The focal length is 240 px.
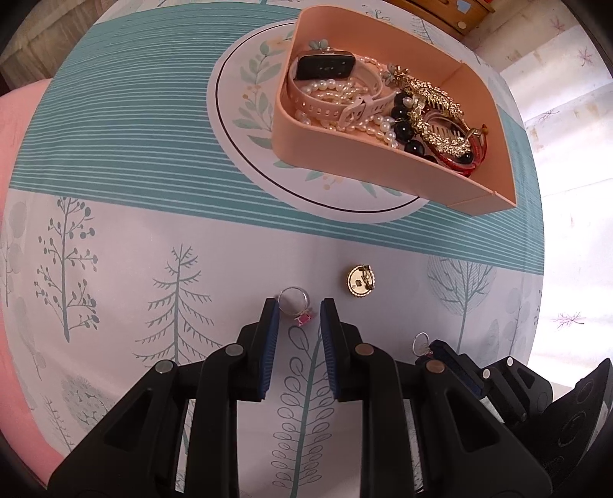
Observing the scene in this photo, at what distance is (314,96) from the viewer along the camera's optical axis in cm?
14.1

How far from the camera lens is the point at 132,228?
117 mm

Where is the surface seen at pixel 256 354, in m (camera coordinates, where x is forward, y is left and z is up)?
(0.077, 0.016, -0.041)

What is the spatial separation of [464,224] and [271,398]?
0.646ft

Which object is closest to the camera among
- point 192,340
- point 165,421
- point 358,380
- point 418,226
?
point 165,421

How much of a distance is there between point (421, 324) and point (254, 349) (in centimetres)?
12.6

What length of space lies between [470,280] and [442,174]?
0.356ft

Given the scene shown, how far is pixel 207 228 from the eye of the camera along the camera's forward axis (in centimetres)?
12.7

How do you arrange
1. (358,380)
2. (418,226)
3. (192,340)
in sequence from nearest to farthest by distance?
(358,380)
(192,340)
(418,226)

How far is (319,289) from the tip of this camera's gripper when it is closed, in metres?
0.014

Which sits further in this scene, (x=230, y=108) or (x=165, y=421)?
(x=230, y=108)

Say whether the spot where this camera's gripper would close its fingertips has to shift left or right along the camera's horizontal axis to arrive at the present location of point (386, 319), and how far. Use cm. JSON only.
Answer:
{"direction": "right", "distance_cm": 5.7}

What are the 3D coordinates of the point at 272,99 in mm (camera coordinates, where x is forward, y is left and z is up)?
(140, 19, 97)

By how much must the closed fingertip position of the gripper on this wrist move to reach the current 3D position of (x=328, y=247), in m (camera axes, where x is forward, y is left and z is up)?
(0.008, -0.017, 0.031)

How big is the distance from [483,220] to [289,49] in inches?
8.15

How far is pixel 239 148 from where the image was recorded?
133 mm

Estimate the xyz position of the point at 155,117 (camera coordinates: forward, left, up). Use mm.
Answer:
(124, 100, 85)

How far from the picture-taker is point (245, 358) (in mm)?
74

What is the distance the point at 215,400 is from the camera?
2.08 inches

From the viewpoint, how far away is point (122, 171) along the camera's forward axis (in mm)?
118

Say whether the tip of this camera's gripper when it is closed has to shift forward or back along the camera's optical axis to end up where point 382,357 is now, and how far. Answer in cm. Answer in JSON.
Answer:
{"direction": "back", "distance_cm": 6.0}

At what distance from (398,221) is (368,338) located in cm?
8.0

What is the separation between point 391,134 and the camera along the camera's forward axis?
145 millimetres

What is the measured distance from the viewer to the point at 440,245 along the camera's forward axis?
0.508 feet

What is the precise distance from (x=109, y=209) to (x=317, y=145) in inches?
5.29

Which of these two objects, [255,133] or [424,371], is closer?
[424,371]
